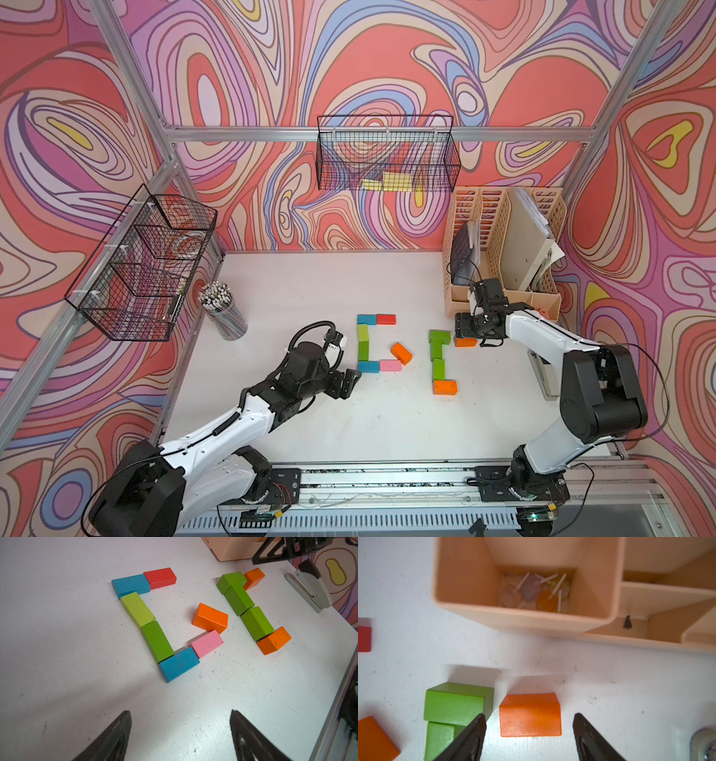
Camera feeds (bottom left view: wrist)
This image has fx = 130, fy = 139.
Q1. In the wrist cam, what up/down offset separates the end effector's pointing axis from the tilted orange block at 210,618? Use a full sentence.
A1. In the gripper frame, the vertical correction needed to align with the tilted orange block at 210,618 is 30 mm up.

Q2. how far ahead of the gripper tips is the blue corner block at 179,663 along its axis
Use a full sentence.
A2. The gripper's remaining advance to be level with the blue corner block at 179,663 is 96 mm.

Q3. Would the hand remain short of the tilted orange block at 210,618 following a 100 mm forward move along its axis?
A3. yes

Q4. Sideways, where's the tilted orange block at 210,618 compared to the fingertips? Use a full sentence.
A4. With respect to the gripper tips, the lateral displacement of the tilted orange block at 210,618 is 54 mm right.

